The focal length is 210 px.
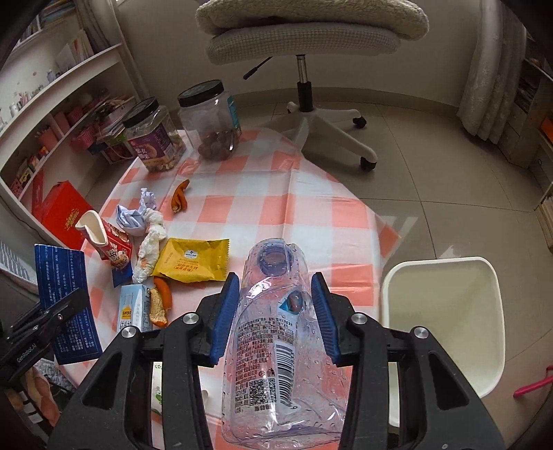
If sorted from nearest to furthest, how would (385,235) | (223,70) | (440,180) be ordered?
(385,235) < (440,180) < (223,70)

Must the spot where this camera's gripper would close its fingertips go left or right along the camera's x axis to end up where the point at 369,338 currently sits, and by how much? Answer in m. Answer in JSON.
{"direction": "right", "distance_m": 0.033}

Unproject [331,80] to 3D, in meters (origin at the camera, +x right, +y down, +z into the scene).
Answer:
(0.307, -0.815, 0.966)

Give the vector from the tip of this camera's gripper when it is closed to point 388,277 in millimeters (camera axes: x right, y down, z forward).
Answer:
(143, 28, 112)

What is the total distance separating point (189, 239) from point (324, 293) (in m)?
0.269

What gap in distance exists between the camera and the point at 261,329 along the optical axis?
95mm

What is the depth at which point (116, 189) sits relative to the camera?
0.465 metres

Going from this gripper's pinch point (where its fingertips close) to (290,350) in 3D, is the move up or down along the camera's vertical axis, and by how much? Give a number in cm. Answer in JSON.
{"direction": "down", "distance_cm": 2.1}

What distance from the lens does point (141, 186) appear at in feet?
1.441

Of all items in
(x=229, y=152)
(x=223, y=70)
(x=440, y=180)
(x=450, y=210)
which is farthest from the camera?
(x=223, y=70)

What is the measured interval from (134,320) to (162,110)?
1.369 ft

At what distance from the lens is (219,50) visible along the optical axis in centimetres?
31.0

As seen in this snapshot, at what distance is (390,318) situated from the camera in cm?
22.9

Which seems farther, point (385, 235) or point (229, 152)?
point (229, 152)

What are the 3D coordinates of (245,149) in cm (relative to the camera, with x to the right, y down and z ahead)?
(-6.6, -16.6, 43.7)

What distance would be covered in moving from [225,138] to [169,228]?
208mm

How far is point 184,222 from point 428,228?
66.8 centimetres

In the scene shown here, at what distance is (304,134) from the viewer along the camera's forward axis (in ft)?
2.304

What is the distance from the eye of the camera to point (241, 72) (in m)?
0.976

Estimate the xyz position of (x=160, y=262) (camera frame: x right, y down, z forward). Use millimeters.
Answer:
(-179, 56, 291)

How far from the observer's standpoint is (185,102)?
32.1 centimetres

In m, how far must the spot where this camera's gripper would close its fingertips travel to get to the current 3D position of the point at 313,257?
0.156

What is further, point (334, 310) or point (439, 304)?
point (439, 304)

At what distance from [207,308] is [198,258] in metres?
0.226

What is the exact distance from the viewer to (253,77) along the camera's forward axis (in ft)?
3.299

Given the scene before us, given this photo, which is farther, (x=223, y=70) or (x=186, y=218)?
(x=223, y=70)

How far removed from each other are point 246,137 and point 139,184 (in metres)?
0.291
